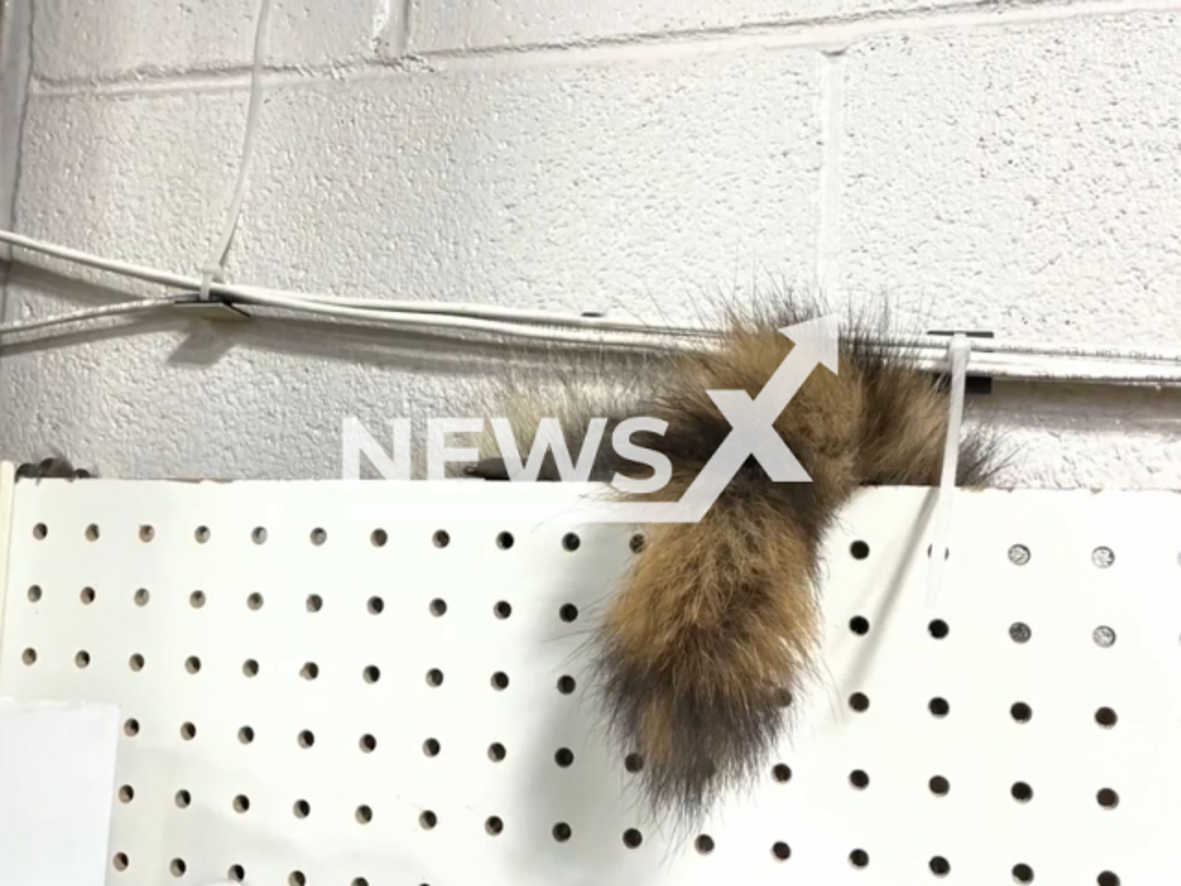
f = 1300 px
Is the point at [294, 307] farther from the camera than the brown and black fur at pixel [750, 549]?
Yes

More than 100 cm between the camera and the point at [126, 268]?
No

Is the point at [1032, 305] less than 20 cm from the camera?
No

